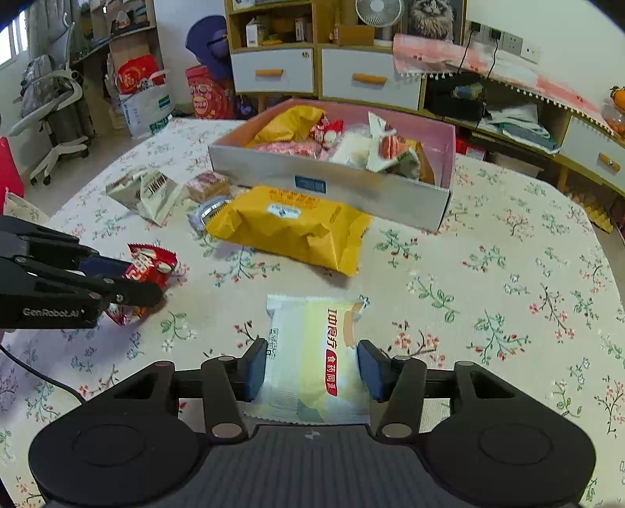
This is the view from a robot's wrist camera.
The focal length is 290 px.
Flicking between left and right images of a stereo camera here, which would appear to jump less: the pale wafer packet at (313,383) or the yellow chip packet at (304,228)? the yellow chip packet
If this were one lens of a stereo pair, which would show the smaller disparity between left and right images: the yellow chip packet at (304,228) or the pale wafer packet at (313,383)? the yellow chip packet
